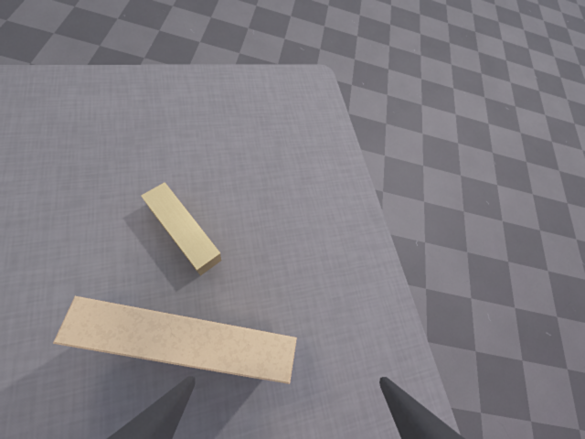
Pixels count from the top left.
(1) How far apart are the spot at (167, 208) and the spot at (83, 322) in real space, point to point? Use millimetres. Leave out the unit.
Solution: 98
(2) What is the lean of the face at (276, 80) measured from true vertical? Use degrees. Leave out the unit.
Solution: 90
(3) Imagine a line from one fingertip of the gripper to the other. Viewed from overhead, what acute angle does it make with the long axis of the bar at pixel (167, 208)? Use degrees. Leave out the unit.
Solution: 49
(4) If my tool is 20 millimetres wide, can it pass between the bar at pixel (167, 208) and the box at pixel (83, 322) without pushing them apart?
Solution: Yes
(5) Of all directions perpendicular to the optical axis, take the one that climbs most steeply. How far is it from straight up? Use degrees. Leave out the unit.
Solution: 65
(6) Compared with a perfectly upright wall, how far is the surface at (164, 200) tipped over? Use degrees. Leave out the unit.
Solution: 90
